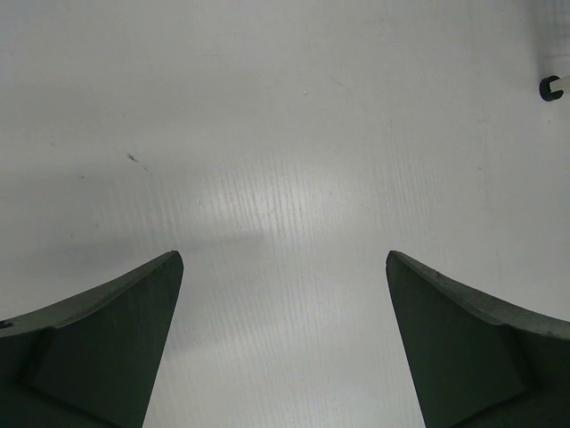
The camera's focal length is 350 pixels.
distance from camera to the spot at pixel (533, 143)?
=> around 33.5 centimeters
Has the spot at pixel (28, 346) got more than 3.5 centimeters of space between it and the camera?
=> yes
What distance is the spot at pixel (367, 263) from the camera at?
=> around 28.7 centimeters
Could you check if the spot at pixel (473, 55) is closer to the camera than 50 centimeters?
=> yes
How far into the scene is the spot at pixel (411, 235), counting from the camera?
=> around 29.8 centimeters
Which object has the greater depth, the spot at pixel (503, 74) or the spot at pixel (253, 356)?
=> the spot at pixel (503, 74)
